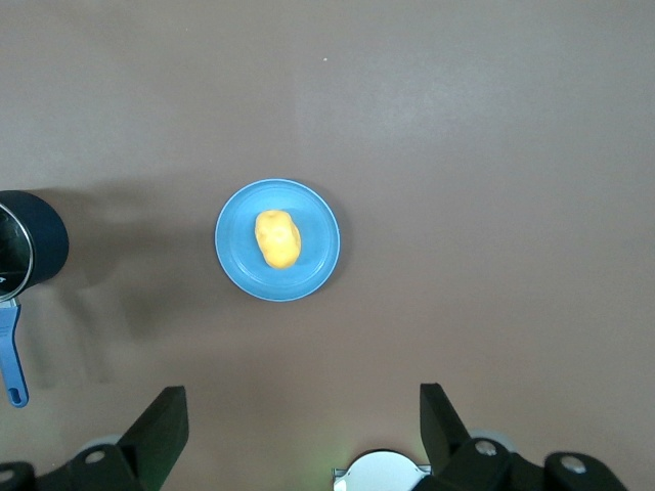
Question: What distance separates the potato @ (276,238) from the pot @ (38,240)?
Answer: 361 millimeters

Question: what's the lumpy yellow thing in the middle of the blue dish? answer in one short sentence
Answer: it looks like a potato.

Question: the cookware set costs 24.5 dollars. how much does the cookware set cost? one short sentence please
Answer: the cookware set costs 24.5 dollars.

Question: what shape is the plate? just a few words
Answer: round, like a circle

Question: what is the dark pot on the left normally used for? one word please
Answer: cooking

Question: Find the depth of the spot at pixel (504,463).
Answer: 98 millimeters

